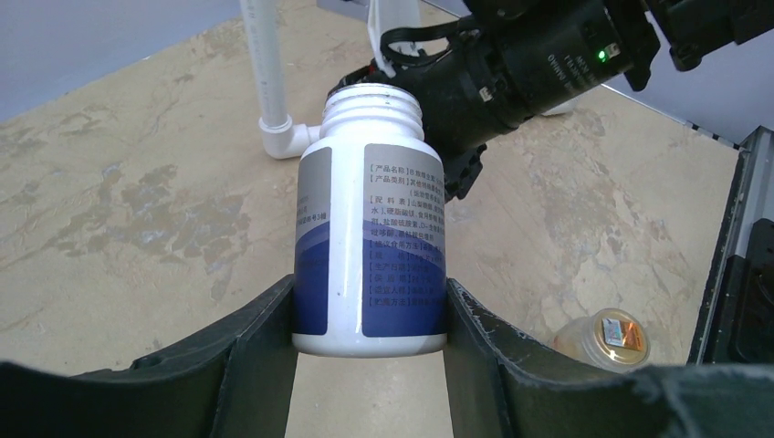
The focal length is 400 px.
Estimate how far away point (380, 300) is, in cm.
10.8
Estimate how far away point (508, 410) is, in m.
0.067
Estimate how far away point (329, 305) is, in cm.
10.9
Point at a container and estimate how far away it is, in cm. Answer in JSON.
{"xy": [603, 339], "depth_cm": 25.6}
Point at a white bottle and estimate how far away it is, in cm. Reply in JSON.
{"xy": [369, 291], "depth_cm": 10.8}
